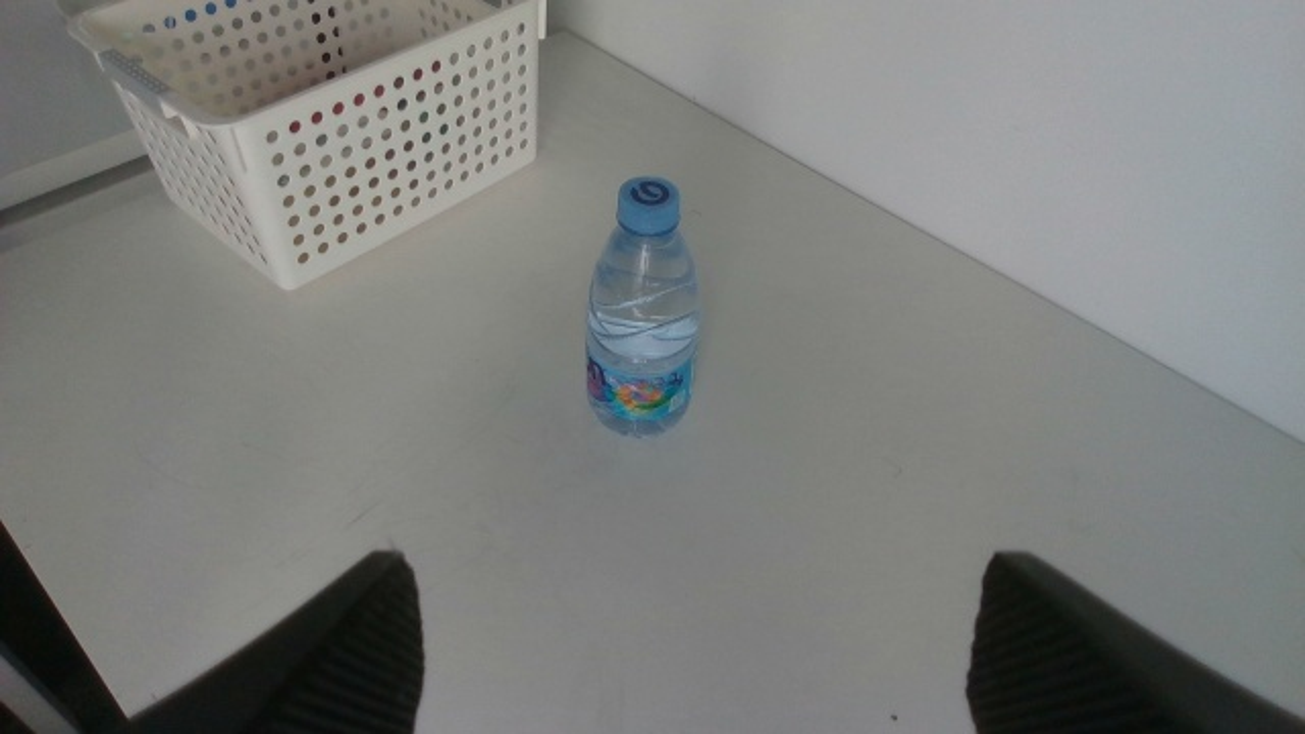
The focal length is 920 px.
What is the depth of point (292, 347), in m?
0.596
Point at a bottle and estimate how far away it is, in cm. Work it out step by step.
Location: (641, 345)
Edges: (590, 306), (698, 306)
Span in pixels = 698 − 590 = 108 px
True span ≈ 5.7 cm
Distance = focal length × true span ÷ span in pixels = 920 × 5.7 ÷ 108 = 48.6 cm
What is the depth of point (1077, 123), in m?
0.580
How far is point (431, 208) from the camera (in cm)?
68.6
